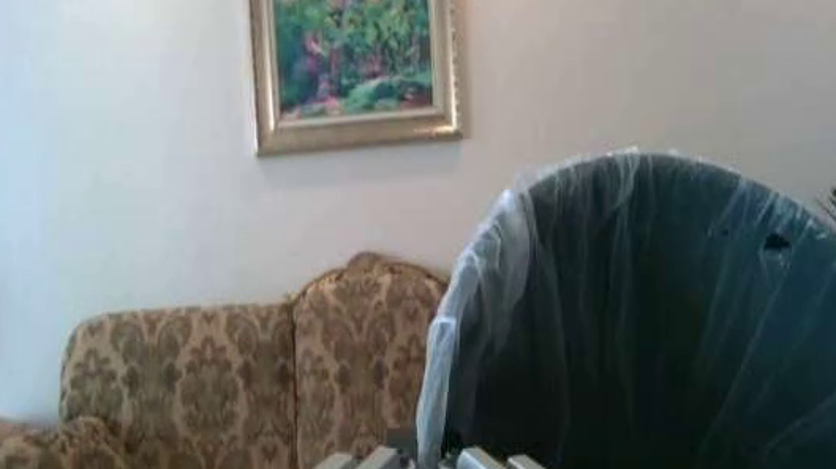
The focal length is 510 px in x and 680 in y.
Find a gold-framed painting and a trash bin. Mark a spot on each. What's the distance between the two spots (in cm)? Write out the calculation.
Gold-framed painting: at (353, 27), depth ≈ 196.2 cm
Trash bin: at (651, 327), depth ≈ 23.2 cm
Offset across the image ≈ 76.1 cm
Depth offset = 196.2 - 23.2 = 173.0 cm
Distance = √(offset across the image² + depth offset²) = √(76.1² + 173.0²) = 189.0 cm
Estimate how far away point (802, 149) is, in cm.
209.9
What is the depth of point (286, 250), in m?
1.95
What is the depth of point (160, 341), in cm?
163.5
